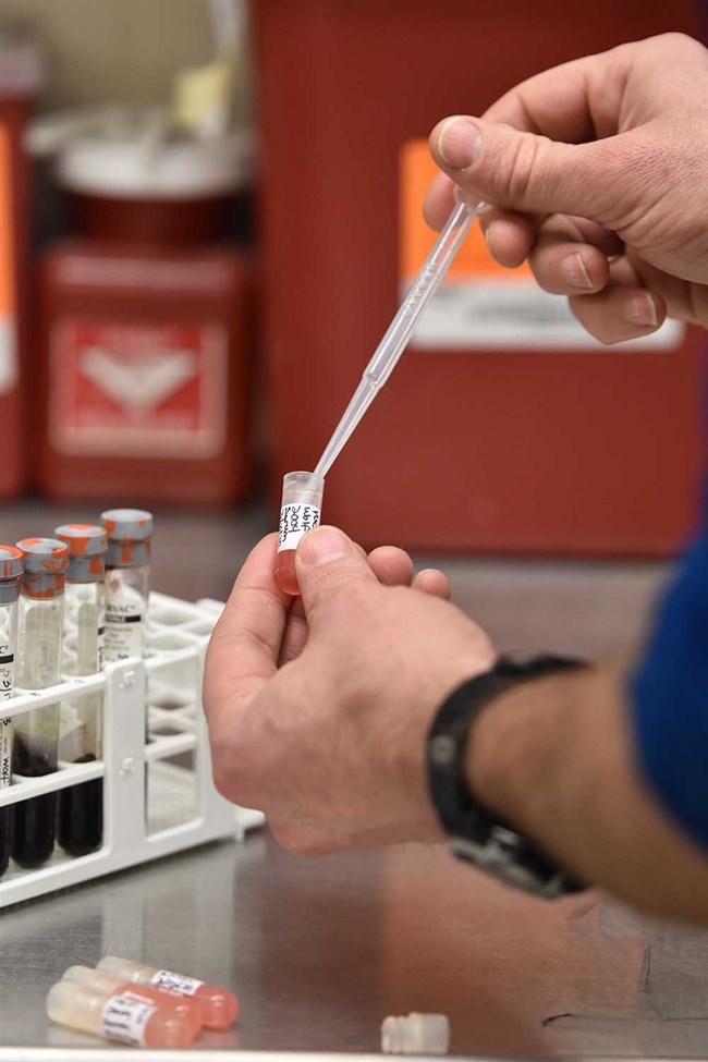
[request] Can you tell how far the black wristwatch is from the camera (centimeters)? Format: JSON
[reply] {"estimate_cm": 76.0}
[request] From this vantage point, how far off is the plastic vial located at (37,675) (centimeters)? Format: JSON
[reply] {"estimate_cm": 95.0}
[request] What distance separates the plastic vial located at (37,675) from the black wristwatch located at (460,800) (centimeters)? Format: JSON
[reply] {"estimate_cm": 24.6}
[request] I'd like the distance from the camera to the red sharps container located at (147,327). In centimeters, please. Format: JSON
[reply] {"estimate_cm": 146.5}
[request] Give me the range from the camera to the white plastic cap located at (157,167). In centimeters, please. Format: JSON
[reply] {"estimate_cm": 147.6}
